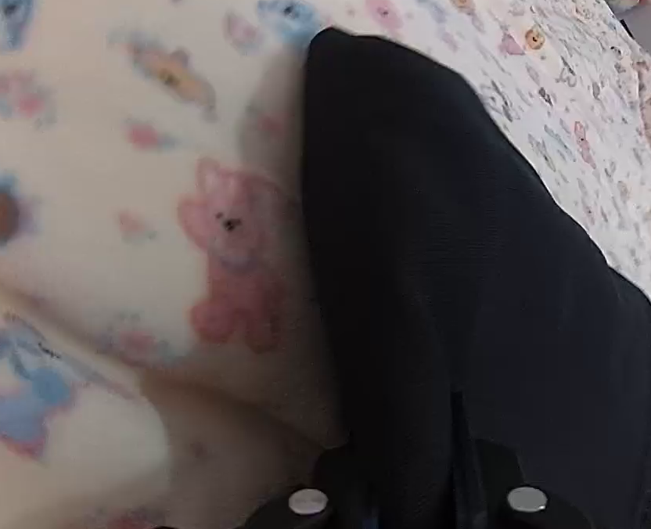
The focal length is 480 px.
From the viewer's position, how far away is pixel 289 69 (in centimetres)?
16.6

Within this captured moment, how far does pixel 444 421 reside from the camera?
9.9cm

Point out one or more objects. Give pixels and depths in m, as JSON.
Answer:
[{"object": "bear-print blanket", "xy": [30, 172], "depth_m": 0.089}, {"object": "black pants", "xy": [468, 266], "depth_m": 0.134}]

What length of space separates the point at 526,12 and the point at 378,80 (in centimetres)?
32.5

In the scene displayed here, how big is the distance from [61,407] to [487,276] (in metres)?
0.119

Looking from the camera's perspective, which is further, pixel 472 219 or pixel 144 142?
pixel 472 219

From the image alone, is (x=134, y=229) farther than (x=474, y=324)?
No

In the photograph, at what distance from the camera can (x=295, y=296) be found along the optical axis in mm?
131

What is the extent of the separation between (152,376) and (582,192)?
0.361 meters

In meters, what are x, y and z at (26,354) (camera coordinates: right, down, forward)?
(-0.063, 0.017, 0.084)

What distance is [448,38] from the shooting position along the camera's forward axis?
0.877ft

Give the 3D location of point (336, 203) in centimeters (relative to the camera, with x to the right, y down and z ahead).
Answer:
(0.3, -1.7, 13.1)

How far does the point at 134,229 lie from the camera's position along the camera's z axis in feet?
0.339

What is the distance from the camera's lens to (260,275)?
0.126 meters

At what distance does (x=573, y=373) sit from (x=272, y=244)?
4.83 inches

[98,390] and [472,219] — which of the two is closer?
[98,390]

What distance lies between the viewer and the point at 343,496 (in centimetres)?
8.3

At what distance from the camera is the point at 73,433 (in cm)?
8.3
